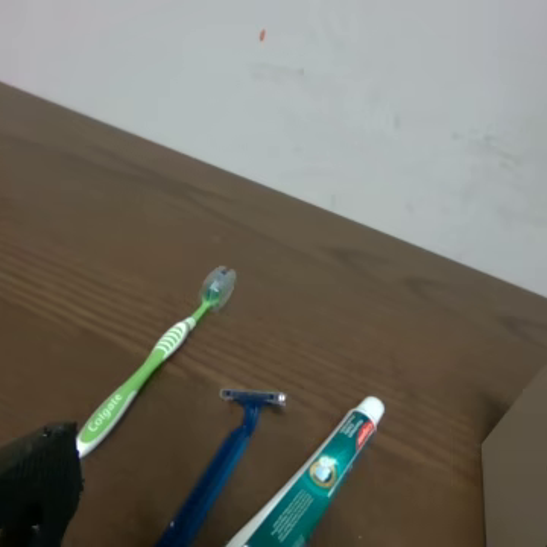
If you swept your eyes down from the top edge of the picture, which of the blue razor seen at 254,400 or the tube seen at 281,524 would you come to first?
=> The blue razor.
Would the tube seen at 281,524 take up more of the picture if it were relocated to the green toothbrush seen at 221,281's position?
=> No.
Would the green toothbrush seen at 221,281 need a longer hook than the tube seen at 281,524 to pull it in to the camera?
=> Yes.
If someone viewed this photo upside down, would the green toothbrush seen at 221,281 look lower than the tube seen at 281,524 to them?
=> Yes.
